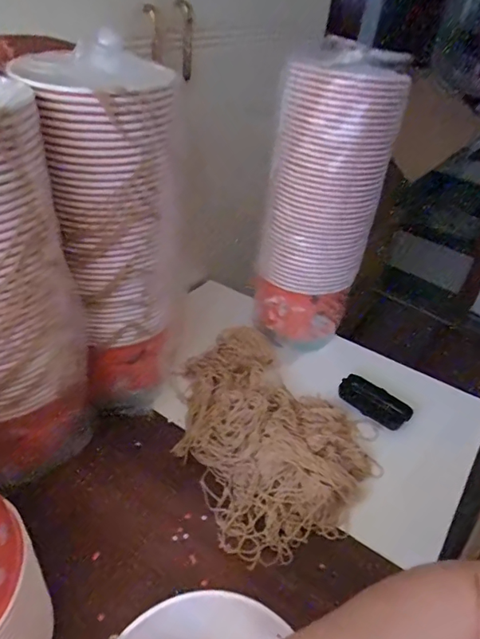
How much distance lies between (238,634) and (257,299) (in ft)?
1.64

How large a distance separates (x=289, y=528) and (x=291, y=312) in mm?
340

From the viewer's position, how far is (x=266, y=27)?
1.998 ft

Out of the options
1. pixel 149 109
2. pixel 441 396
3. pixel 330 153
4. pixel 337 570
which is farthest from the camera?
pixel 441 396

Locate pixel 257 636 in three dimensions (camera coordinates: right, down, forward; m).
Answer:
(0.013, 0.244, 0.364)

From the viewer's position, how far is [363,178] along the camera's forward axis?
67.7cm

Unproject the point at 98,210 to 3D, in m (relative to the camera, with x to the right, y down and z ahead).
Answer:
(-0.150, -0.115, 0.501)

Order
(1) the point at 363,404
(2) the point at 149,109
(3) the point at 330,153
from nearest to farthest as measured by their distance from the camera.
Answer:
(2) the point at 149,109 → (3) the point at 330,153 → (1) the point at 363,404

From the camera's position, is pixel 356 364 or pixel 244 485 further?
pixel 356 364

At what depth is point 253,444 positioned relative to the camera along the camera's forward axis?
1.953ft

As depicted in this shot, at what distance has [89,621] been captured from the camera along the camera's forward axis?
48.1cm

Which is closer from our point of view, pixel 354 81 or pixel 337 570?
pixel 337 570

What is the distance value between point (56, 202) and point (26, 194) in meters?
0.09

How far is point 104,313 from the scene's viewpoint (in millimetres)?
577

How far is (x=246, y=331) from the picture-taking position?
781mm

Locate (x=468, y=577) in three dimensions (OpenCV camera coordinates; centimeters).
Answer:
(17.6, 19.8, 36.4)

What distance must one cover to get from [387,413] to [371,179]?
354 mm

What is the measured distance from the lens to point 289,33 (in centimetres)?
58.2

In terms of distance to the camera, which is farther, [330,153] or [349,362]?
[349,362]

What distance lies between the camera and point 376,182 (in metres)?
0.68

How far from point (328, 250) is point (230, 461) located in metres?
0.36

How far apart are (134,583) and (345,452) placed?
0.30m

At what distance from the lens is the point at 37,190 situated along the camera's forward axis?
412 millimetres
